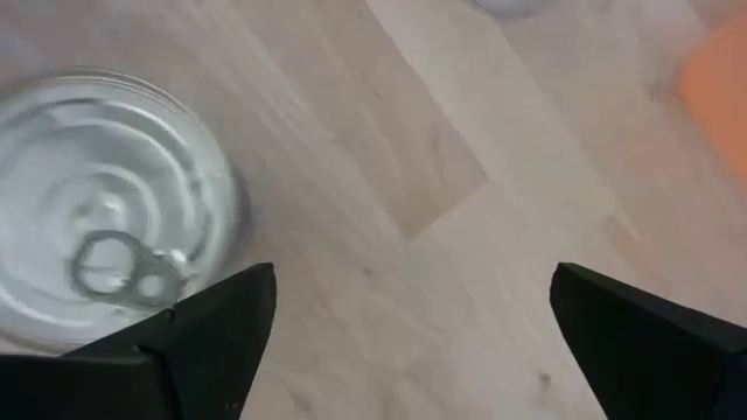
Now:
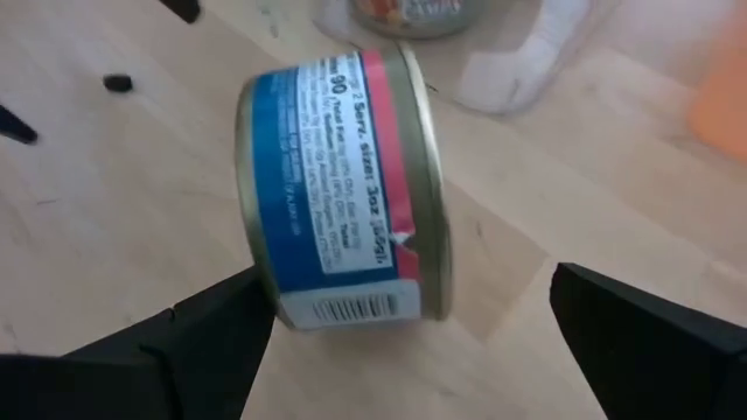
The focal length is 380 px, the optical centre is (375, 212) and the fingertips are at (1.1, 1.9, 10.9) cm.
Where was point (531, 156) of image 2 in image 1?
[511, 73]
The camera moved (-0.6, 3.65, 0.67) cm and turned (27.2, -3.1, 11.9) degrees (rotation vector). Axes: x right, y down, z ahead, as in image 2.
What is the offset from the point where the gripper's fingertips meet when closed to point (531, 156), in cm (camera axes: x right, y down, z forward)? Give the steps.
Same point in image 1: (511, 73)
Lens distortion: small
With the camera's turn undone = (511, 73) rotated by (-27.2, 3.1, -11.9) degrees = (512, 232)
Disparity in y = 232 - 156 = 76 px
Pixels from centre = 232 - 212 = 20 px
Depth = (focal length * move down - pixels from centre * move ahead) / disparity = (380 * 3.65 - 20 * 0.67) / 76 = (1387 - 13.4) / 76 = 1373.6 / 76 = 18.1 cm
Right of the camera = (x - centre x) * depth / focal length = (531 - 375) * 18.1 / 380 = 7.4 cm
Down from the camera = (y - centre y) * depth / focal length = (156 - 212) * 18.1 / 380 = -2.7 cm
From the fingertips = (right, down, depth) - fingertips = (7.4, -2.7, 18.1) - (1.1, 1.9, 10.9) = (6.3, -4.6, 7.2) cm
Would closing now pinch that exact spot? no
